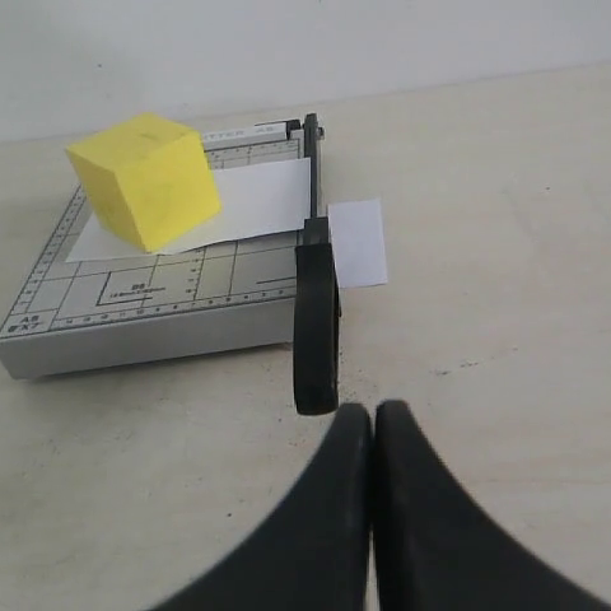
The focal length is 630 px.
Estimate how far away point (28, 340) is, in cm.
35.8
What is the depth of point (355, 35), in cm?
63.2
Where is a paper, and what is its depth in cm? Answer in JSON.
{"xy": [265, 196], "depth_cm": 44.7}
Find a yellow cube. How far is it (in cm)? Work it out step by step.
Position in the image: (143, 171)
Opposite edges: (122, 122), (175, 237)
Apparent span = √((175 - 122)² + (237 - 122)²) = 127 px
Real span ≈ 8.2 cm
Depth = focal length · real span / apparent span = 630 · 8.2 / 127 = 40.7 cm
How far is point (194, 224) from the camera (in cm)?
42.5
